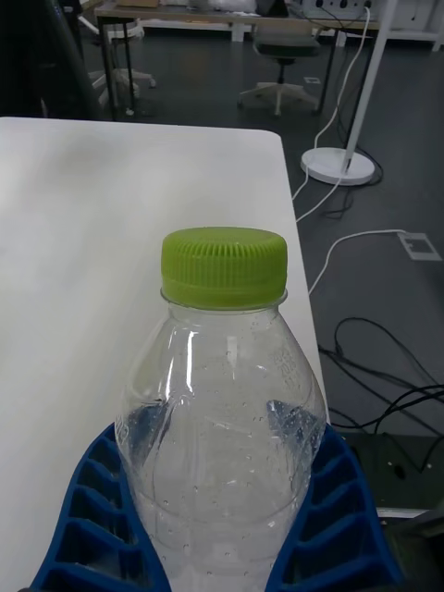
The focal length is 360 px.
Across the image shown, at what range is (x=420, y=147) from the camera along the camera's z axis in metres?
2.56

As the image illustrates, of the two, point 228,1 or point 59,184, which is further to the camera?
point 228,1

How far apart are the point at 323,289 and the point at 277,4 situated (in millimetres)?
1764

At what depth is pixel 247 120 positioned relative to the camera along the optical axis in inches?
115.09

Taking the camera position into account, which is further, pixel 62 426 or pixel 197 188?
pixel 197 188

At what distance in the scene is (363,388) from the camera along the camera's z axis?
1155 mm

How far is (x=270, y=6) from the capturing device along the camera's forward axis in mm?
2034

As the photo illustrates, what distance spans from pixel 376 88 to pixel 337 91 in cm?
48.7

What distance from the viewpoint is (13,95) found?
113.0 cm

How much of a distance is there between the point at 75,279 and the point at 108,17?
2.30 meters

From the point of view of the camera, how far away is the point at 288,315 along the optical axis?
0.37 metres

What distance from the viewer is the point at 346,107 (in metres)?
3.11

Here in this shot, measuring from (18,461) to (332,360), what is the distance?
3.629 feet

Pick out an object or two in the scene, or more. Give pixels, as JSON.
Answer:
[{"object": "bottle", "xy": [227, 407]}]

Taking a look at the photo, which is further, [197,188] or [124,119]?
[124,119]

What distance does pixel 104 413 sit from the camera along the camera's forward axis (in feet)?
0.95

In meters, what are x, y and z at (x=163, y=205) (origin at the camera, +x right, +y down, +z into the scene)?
(-0.082, -0.131, 0.517)

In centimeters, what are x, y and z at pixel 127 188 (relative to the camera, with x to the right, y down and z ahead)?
(-14.2, -16.6, 55.0)
